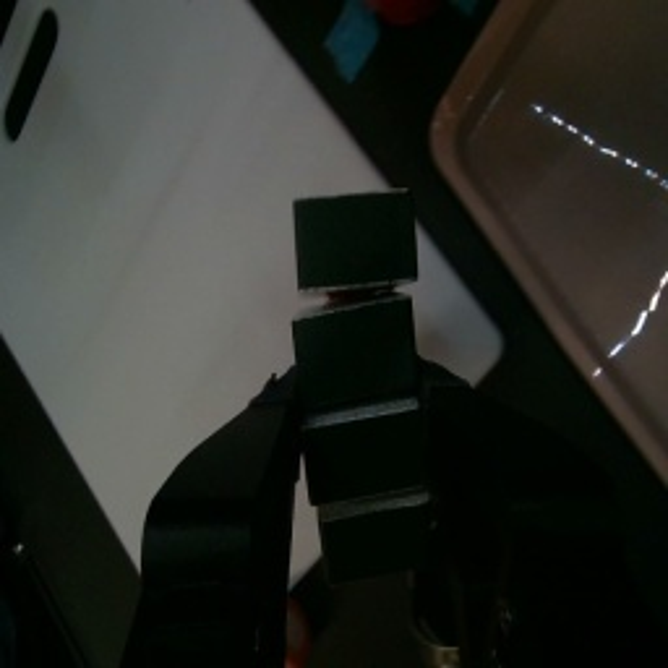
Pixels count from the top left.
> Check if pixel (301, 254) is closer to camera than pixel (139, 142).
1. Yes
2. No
1.
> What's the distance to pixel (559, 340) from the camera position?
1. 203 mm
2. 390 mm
1.
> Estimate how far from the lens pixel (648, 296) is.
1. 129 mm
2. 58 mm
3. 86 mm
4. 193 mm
4.
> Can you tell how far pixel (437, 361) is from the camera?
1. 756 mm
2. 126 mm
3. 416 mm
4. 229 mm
4.
